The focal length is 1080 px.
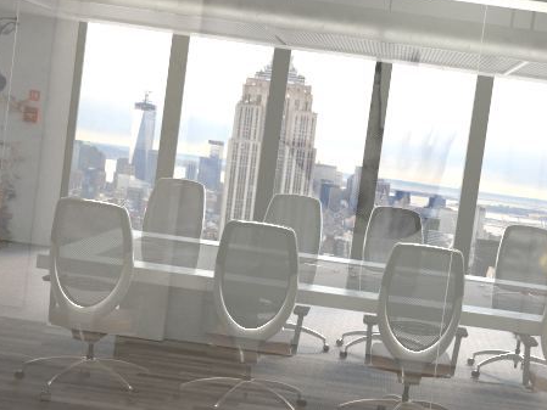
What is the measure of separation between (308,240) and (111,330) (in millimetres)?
745

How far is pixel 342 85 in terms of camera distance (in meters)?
3.63

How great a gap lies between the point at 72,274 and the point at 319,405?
0.96m

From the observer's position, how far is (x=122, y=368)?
12.4ft

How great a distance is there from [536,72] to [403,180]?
1.88 ft

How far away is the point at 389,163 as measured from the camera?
3.63m

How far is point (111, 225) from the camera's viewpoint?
3749 millimetres

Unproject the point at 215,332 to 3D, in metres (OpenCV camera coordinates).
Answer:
(-0.20, 0.44, 3.73)

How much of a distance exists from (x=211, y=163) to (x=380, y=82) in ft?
2.08

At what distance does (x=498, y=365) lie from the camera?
363 cm

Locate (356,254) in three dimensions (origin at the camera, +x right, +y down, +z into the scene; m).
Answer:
(0.28, 0.17, 3.66)

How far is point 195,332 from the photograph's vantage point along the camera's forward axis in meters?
3.74

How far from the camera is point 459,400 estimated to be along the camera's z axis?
3654 mm

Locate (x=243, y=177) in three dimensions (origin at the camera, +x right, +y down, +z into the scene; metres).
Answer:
(-0.10, -0.09, 3.69)

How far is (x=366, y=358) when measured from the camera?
3.68 meters

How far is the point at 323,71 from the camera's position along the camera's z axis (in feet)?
11.9

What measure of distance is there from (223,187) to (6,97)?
0.79m

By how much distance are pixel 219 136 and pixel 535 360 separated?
1317mm
